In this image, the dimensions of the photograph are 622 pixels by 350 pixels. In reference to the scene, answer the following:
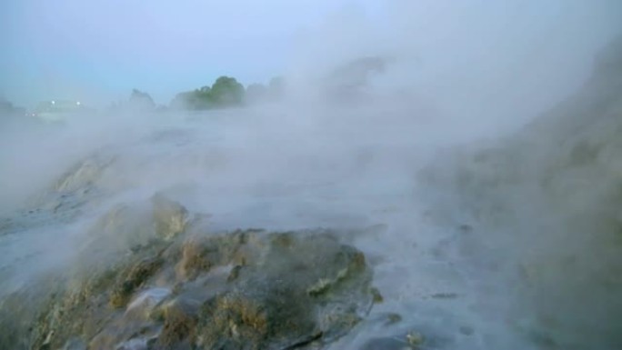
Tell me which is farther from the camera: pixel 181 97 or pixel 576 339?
pixel 181 97

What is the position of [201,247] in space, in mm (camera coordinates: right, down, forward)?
(-958, 636, 4598)

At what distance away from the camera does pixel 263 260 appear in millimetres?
4332

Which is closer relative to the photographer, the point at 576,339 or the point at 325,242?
the point at 576,339

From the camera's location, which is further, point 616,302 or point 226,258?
point 226,258

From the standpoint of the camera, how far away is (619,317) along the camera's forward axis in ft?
11.4

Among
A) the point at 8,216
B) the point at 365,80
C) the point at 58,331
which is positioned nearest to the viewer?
the point at 58,331

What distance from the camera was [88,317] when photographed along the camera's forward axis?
443cm

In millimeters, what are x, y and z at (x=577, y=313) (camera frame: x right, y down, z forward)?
(1823, 944, 3592)

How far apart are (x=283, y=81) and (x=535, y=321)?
1738cm

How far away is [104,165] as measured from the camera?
35.5 feet

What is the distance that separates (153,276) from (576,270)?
3.44 m

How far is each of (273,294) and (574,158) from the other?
11.4ft

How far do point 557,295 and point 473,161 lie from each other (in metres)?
3.00

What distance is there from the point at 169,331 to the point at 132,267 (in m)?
1.35

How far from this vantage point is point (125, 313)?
4.14 meters

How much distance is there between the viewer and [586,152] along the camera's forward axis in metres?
5.20

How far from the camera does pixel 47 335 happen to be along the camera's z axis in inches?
185

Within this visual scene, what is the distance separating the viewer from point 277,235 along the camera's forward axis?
467 cm

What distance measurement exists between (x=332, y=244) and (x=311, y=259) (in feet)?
0.98

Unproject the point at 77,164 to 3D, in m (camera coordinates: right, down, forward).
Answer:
(-5.31, -0.25, 11.98)

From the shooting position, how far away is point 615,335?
331 cm

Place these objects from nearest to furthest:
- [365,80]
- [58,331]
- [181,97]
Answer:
[58,331], [365,80], [181,97]
